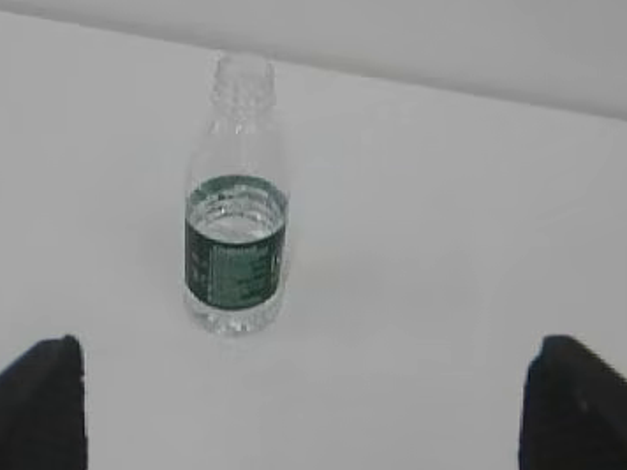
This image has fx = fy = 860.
Based on this photo, what's the distance between the surface at <198, 6> and the surface at <585, 0> in inches? Format: JSON
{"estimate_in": 13.3}
What is the depth value of the surface at <161, 233> in inches? Format: JSON
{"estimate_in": 22.8}
Can you estimate how far the bottle at <236, 206> is from the surface at <191, 238> in inches? Format: JSON
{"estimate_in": 1.5}
Going by depth from the camera, is the surface at <409, 247> the nearer one relative to the bottle at <236, 206>? Format: JSON
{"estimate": false}
Tell me how far into the scene the surface at <99, 289> sits, measured from the camera. (Unit: inches) Format: JSON
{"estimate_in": 21.1}
Is the distance from the camera to the surface at <191, 238> greater than the distance to the surface at <198, 6>? Format: JSON
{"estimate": false}
What is the depth value of the surface at <589, 138> in inches? Format: JSON
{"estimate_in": 28.5}
Taking 60 inches as the threshold, is the surface at <585, 0> beyond it from the camera? Format: JSON
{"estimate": false}
